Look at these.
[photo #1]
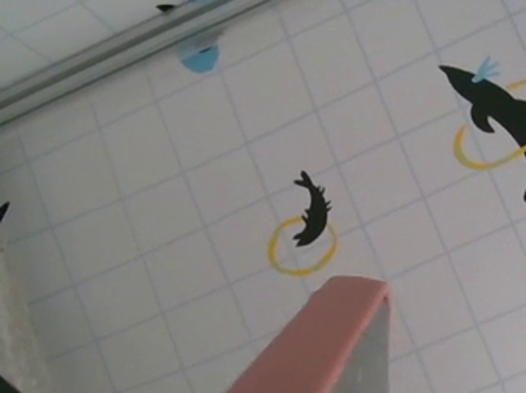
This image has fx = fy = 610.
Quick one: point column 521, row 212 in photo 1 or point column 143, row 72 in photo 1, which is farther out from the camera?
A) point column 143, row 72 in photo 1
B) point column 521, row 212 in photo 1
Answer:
A
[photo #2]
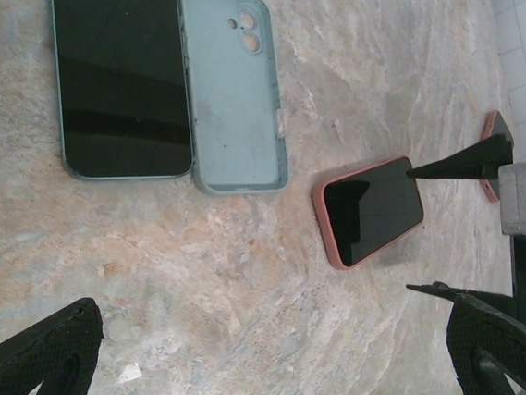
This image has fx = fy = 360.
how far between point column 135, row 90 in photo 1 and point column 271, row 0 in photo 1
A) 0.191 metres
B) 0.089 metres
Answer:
A
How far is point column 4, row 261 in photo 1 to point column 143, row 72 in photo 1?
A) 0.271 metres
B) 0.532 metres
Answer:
A
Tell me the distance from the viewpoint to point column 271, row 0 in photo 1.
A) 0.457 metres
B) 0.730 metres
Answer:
B
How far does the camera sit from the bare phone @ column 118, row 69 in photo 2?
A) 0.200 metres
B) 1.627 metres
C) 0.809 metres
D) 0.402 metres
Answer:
A
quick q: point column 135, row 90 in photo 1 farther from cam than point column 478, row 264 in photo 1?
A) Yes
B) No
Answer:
A
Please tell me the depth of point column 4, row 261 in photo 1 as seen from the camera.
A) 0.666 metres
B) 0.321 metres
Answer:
A
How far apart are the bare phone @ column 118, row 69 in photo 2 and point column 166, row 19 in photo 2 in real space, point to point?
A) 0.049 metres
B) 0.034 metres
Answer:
A
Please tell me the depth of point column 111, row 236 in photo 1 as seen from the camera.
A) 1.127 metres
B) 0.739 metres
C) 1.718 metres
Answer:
B
